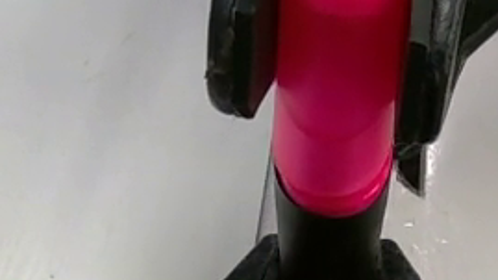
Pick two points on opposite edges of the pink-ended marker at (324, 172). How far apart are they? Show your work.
Actual size: about 1.6 cm
Opposite edges: (276, 168), (387, 179)
Size in pixels = sqrt((387 - 276)^2 + (179 - 168)^2) = 112 px
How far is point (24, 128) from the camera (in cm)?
34.2
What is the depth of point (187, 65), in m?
0.422
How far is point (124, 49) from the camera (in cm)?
40.1
